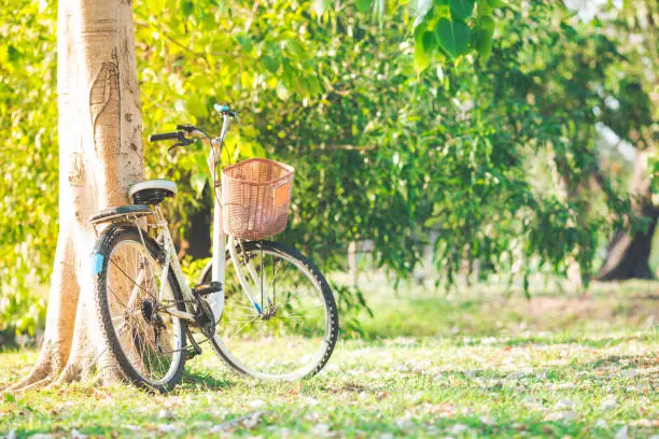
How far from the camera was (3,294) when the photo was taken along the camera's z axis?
617 inches

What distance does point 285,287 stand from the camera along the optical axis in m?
11.5

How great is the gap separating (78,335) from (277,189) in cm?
153

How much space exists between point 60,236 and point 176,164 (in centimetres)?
535

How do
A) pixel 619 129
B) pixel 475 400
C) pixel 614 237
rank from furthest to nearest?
pixel 614 237 > pixel 619 129 > pixel 475 400

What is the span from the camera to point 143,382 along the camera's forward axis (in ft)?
26.5

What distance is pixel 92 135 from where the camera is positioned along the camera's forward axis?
9.20 metres

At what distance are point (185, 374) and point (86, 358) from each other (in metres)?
0.67

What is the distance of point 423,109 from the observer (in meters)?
15.0

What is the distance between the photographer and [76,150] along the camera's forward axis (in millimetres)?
9305

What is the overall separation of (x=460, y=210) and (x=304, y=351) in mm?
3339

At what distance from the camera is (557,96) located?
23.4 m

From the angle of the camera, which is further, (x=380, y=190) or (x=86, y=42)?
(x=380, y=190)

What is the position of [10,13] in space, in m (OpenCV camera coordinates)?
(-2.89, -1.87, 14.02)

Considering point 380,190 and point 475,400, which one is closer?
point 475,400

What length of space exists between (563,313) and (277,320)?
42.7 ft

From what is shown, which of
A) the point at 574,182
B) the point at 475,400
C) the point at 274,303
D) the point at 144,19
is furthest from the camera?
the point at 574,182

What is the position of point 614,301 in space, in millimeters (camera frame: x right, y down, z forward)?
(5203, 1505, 28312)

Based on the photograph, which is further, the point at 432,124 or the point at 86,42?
the point at 432,124

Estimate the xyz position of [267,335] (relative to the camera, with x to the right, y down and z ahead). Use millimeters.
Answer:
(-708, 1323, 17719)

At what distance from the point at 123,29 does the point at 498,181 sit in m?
6.59

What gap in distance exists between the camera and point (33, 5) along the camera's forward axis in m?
13.3

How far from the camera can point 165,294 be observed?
28.7ft
